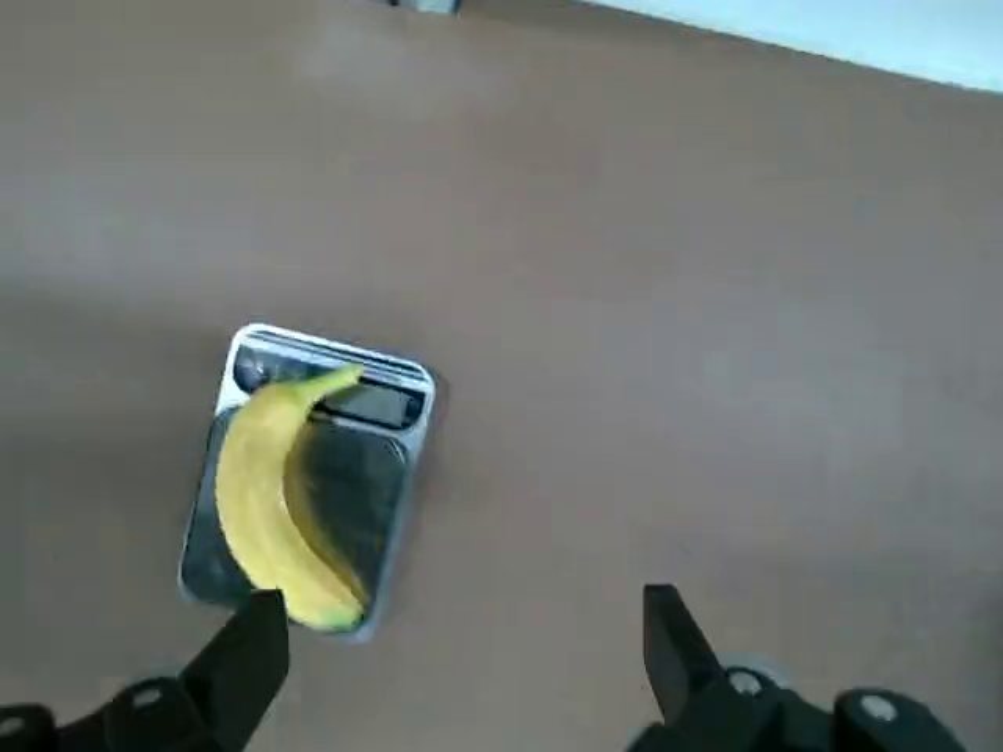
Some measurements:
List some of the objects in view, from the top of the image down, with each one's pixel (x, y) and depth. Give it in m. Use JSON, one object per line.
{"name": "digital kitchen scale", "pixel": [364, 444], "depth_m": 0.415}
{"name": "yellow banana", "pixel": [267, 531], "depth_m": 0.378}

